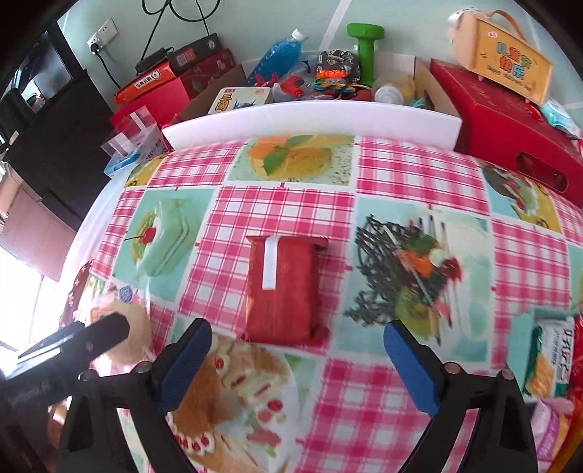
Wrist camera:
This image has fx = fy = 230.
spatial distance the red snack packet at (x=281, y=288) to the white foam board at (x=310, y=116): 191 mm.
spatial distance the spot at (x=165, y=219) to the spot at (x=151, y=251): 36 mm.
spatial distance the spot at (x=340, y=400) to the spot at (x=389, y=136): 246 mm.
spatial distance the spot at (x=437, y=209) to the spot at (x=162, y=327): 245 mm.
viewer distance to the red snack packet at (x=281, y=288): 127 mm.
